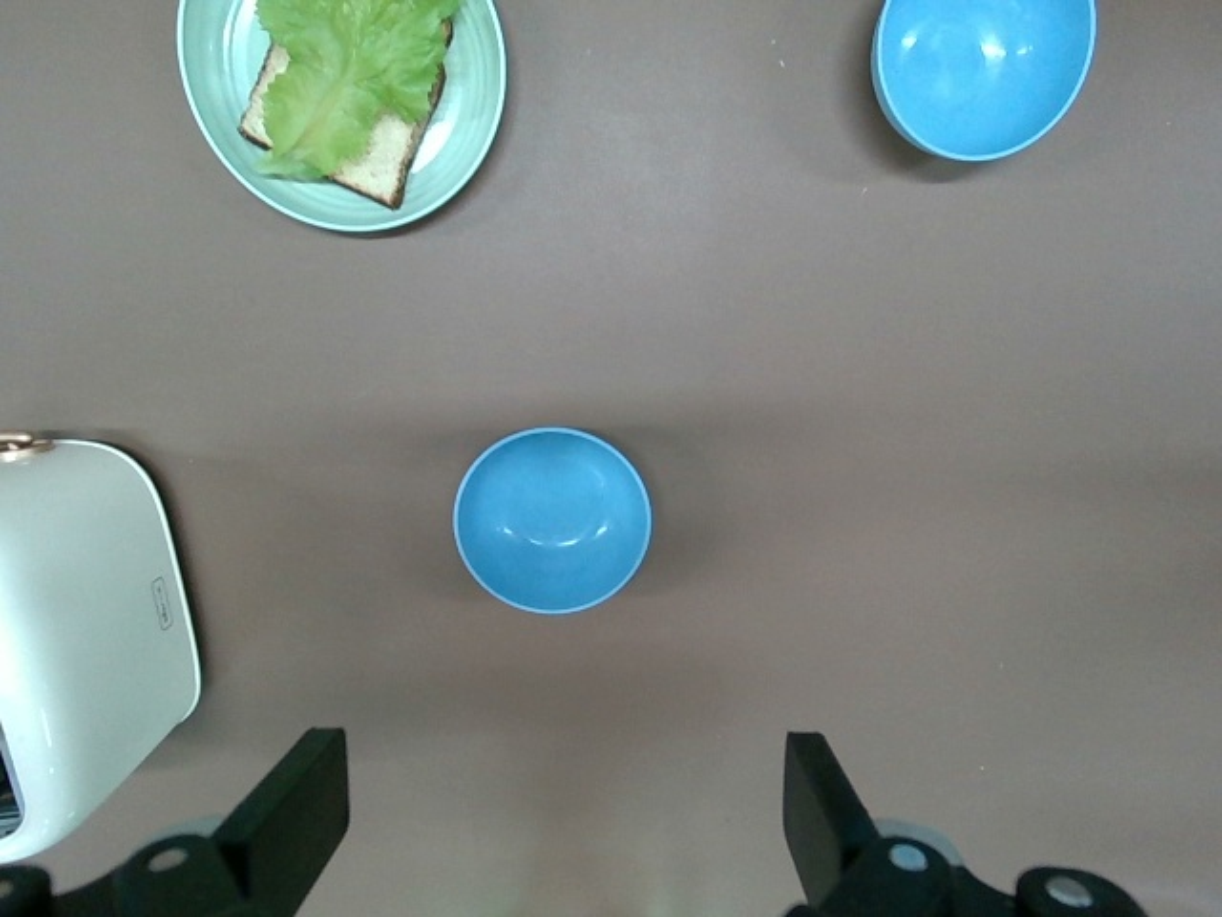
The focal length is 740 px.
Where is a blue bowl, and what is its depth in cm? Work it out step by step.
Location: (554, 520)
Opposite edges: (453, 521), (650, 521)
Size in the image = 650 − 453 = 197 px
Real size ≈ 13.5 cm
Distance from the camera = focal length × real size ÷ size in the image = 740 × 13.5 ÷ 197 = 50.7 cm
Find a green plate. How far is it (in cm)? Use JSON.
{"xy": [222, 39], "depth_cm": 45.7}
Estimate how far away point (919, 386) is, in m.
0.543
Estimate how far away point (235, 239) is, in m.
0.497
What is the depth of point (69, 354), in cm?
51.1
